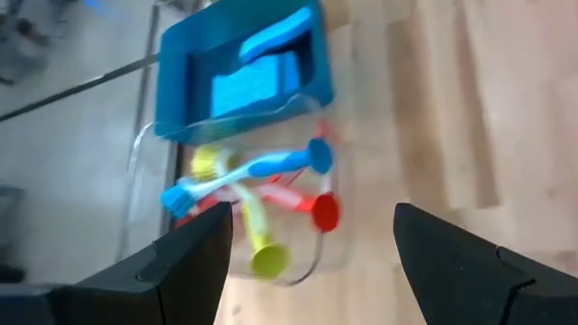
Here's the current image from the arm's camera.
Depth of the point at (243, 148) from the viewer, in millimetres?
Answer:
462 millimetres
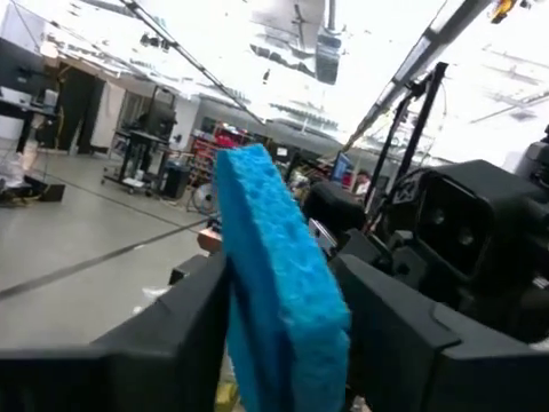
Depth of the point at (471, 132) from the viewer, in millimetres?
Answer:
4549 millimetres
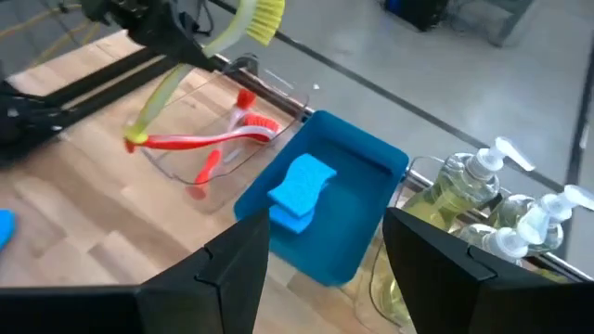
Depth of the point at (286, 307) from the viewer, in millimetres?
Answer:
409 millimetres
